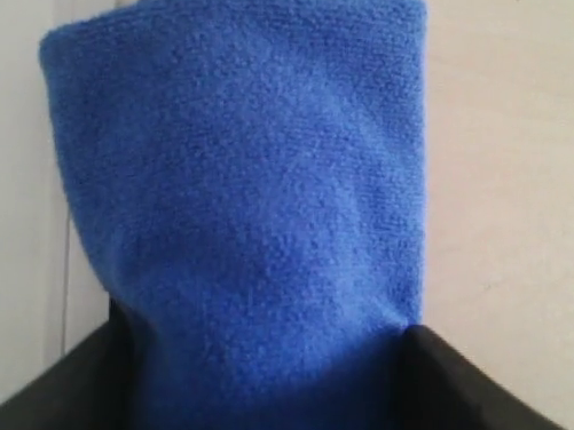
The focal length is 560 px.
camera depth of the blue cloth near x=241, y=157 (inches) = 4
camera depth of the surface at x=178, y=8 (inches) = 4
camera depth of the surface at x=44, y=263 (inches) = 5
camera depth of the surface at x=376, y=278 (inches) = 5
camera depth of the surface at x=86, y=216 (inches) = 4
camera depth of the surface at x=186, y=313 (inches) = 4
